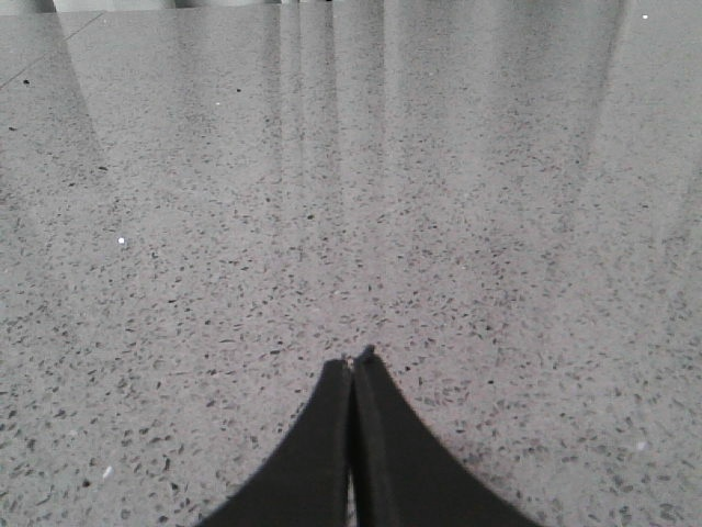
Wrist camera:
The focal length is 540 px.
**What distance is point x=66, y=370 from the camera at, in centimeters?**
around 18.1 cm

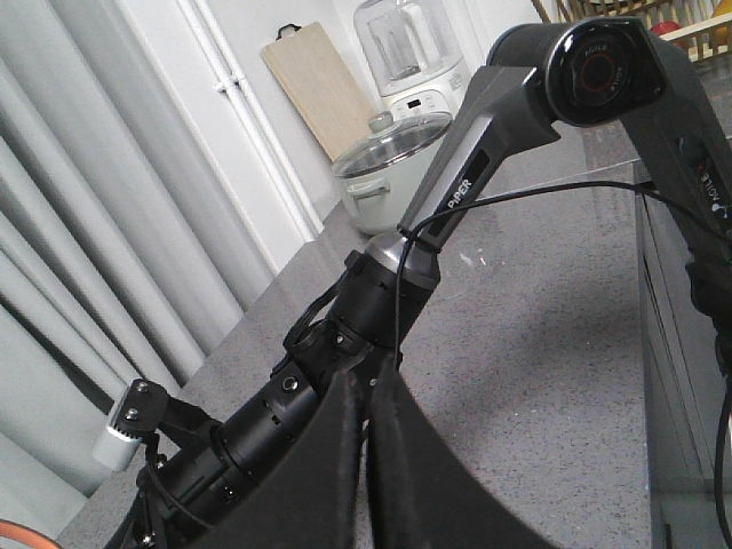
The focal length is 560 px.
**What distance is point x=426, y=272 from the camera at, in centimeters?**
around 38.0 cm

